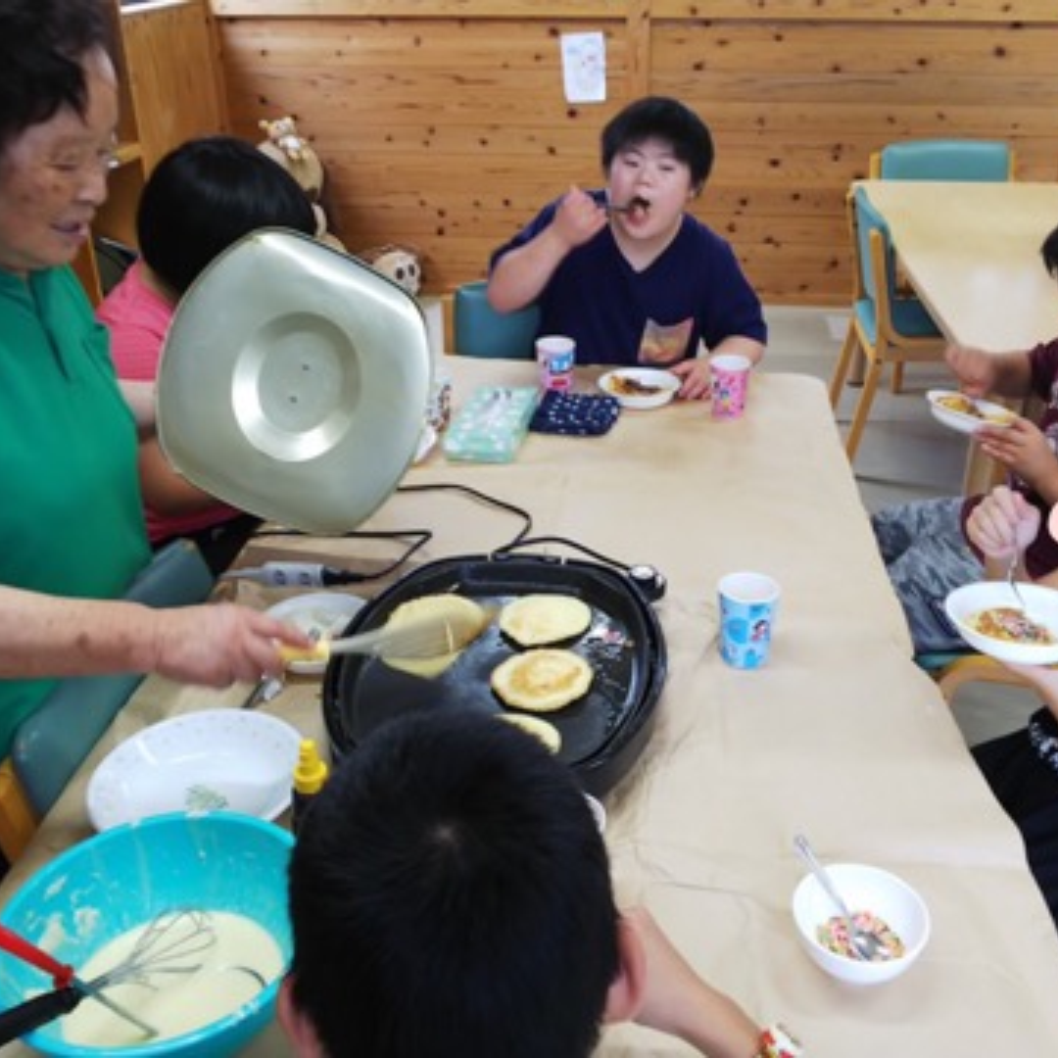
What is the Euclidean distance between the small white bowl at (198, 768) and the spoon at (836, 897), in m? Round it. Digits only. Answer: 0.7
If you measured the small white bowl at (198, 768) with a tape, what would you get along its longest side, in m? Round it. Digits only. Answer: 0.2
Please work out how wide the black griddle pan is. (Unit: m) Round it. Digits only. Answer: 0.4
Compute the norm of the vector from the black griddle pan at (468, 677) to the red handled utensil at (33, 959). (Unit: m) Round it. Digits only. Answer: 0.6
Where along the depth axis is the spoon at (836, 897), counting from the camera, in m? Round it. Digits only. Answer: 1.2
Say the depth of the small white bowl at (198, 768). (Unit: m) Round it. Digits only. Answer: 1.4
Can you see whether the red handled utensil or the black griddle pan is farther from the camera? Answer: black griddle pan
